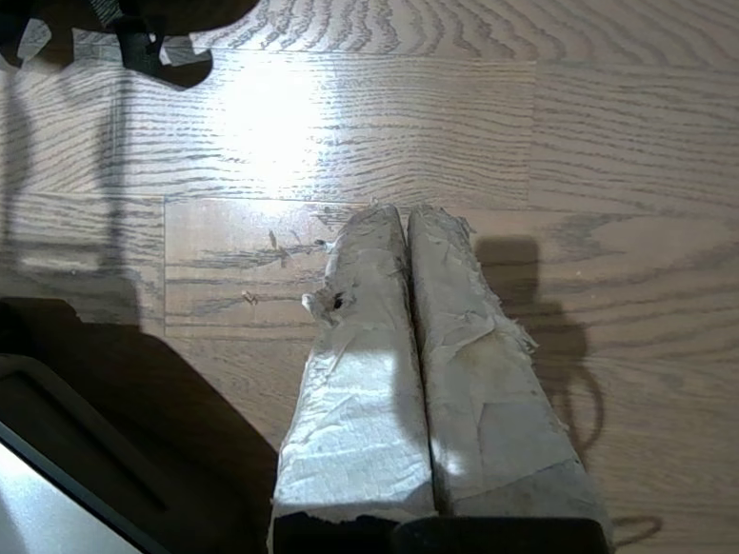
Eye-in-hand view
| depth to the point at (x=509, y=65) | 534 millimetres |
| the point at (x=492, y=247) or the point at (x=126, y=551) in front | the point at (x=126, y=551) |
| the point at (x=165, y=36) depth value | 528 millimetres |
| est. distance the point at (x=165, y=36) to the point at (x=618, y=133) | 407 millimetres |
